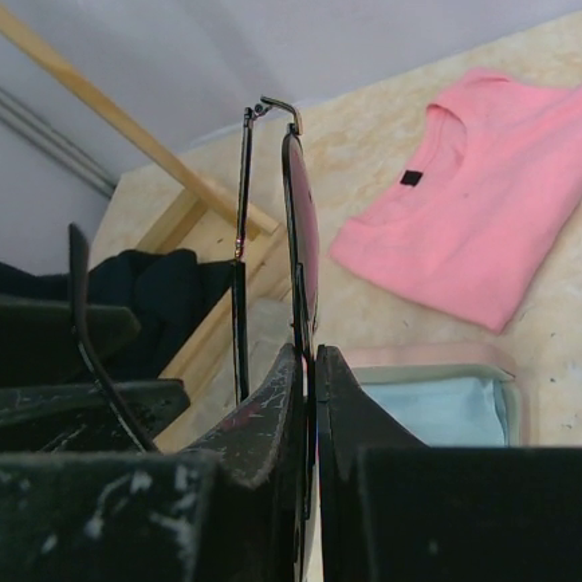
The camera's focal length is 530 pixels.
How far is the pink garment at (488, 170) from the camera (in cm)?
50.2
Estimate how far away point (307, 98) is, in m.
0.72
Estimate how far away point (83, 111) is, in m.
0.81
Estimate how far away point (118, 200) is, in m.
0.88
